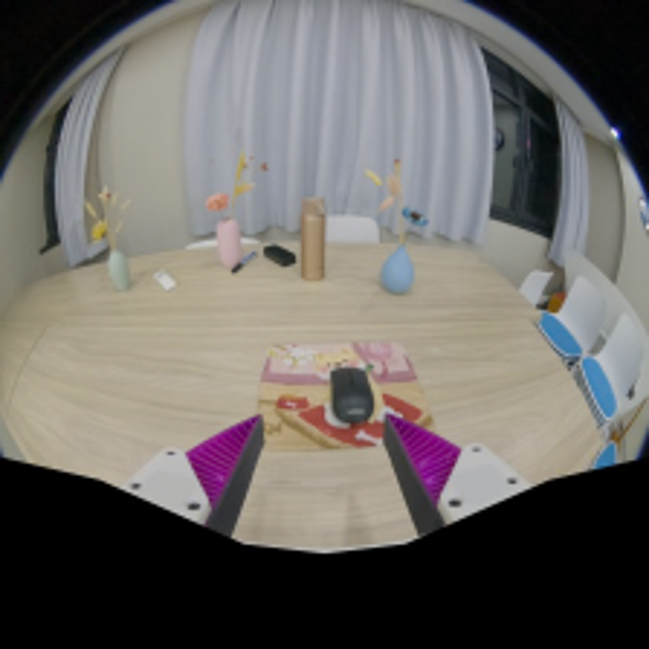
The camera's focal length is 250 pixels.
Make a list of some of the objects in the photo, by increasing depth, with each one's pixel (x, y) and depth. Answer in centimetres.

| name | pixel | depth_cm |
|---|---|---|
| small white object | [169, 482] | 6.9 |
| small white object | [479, 479] | 6.9 |
| black computer mouse | [352, 389] | 34.3 |
| colorful mouse pad | [294, 378] | 40.1 |
| light green vase | [117, 268] | 55.0 |
| brown cylindrical bottle | [311, 210] | 55.9 |
| artificial flower | [218, 201] | 57.0 |
| blue vase | [398, 273] | 58.8 |
| pink vase | [227, 230] | 64.8 |
| small white object | [163, 276] | 65.8 |
| white chair | [534, 285] | 105.2 |
| white chair | [340, 227] | 124.2 |

